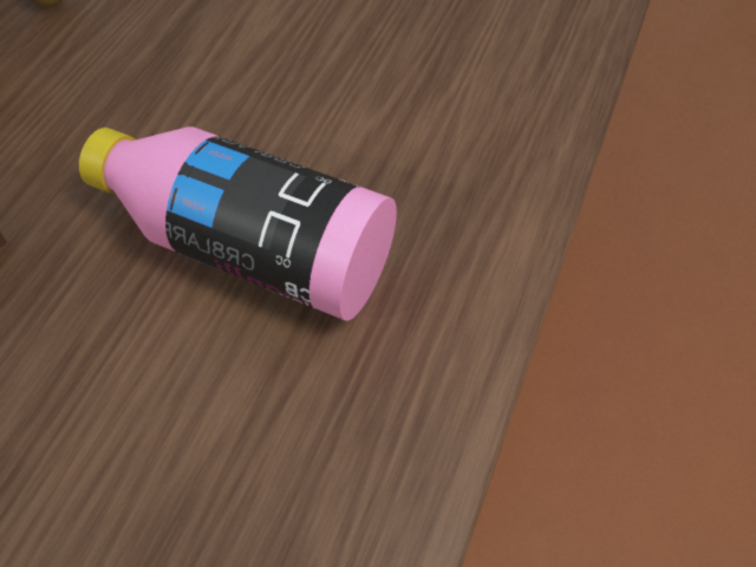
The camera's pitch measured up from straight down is 34 degrees.
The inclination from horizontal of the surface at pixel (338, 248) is 34 degrees.
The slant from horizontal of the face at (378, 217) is 90 degrees.
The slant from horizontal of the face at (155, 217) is 68 degrees.
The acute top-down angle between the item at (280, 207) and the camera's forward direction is 65 degrees.
